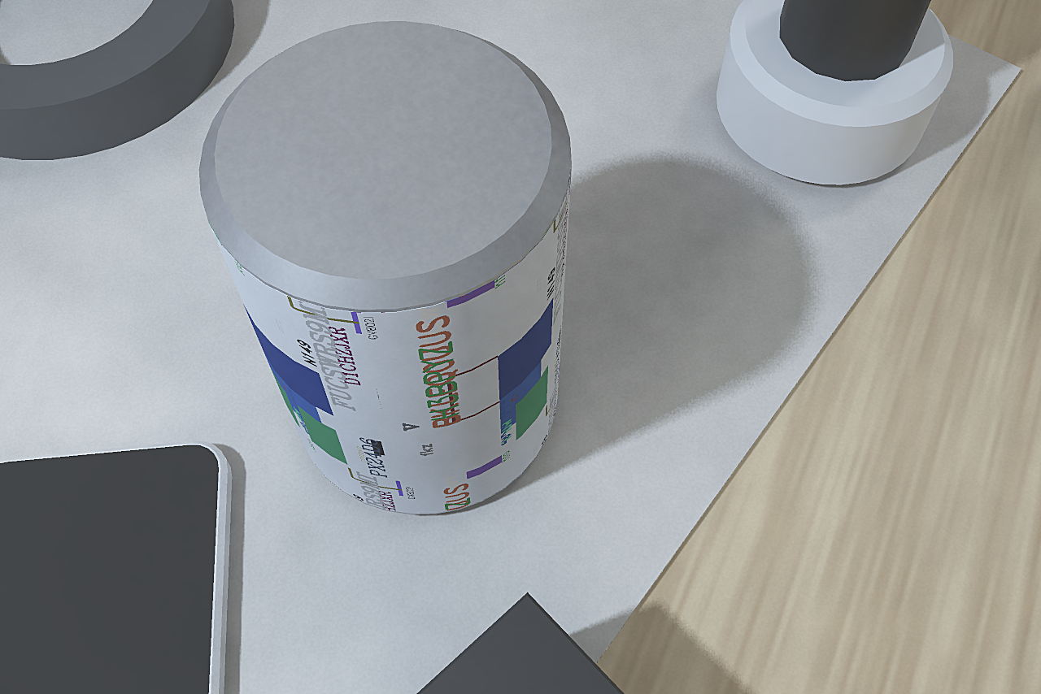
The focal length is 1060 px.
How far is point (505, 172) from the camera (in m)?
0.20
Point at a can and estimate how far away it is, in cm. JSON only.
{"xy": [400, 254], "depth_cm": 19.3}
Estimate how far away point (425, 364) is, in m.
0.21
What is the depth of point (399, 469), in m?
0.25
